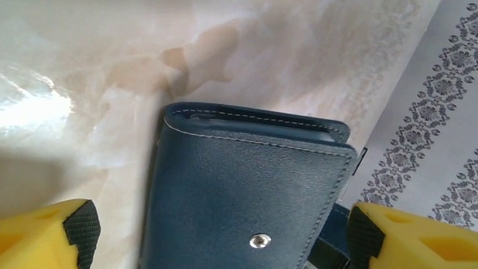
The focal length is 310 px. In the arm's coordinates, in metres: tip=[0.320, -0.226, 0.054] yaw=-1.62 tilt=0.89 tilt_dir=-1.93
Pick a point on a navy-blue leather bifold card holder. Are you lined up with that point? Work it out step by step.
Navy-blue leather bifold card holder: pixel (248, 181)
Spot straight below the gripper: (138, 150)
Gap right in the picture ≈ 0.024 m
Gap up in the picture ≈ -0.013 m
Picture right, in the arm's axes = (cos(yaw), sin(yaw)) = (cos(-1.62), sin(-1.62)) = (-0.049, -0.999)
Picture up, in the arm's axes = (-sin(yaw), cos(yaw)) = (0.999, -0.049)
Move = gap right × picture right + gap up × picture up = 0.024 × (-0.049, -0.999) + (-0.013) × (0.999, -0.049) = (-0.014, -0.023) m
New position = tip + move = (0.320, -0.226) + (-0.014, -0.023) = (0.306, -0.249) m
Length of the move = √((-0.014)² + (-0.023)²) = 0.027 m
Lined up (within 0.02 m)? 0.027 ≥ 0.02, so no
